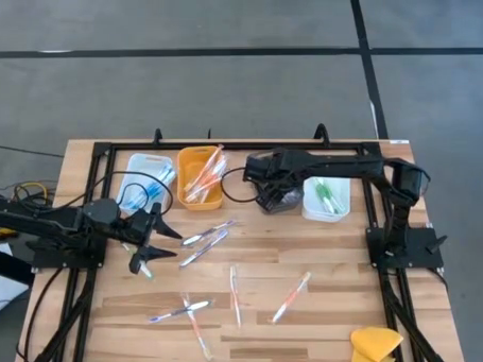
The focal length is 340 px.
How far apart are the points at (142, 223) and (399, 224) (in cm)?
62.6
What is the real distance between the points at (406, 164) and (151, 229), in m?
0.609
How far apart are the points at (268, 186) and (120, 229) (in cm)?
42.3
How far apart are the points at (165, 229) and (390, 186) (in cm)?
52.7
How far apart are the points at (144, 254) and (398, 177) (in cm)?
58.9
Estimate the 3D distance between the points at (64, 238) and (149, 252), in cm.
25.0
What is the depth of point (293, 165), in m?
0.765
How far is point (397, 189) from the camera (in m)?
0.696
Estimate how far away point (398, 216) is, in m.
0.806
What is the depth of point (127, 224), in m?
0.821
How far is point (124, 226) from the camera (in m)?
0.816
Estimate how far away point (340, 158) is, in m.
0.729
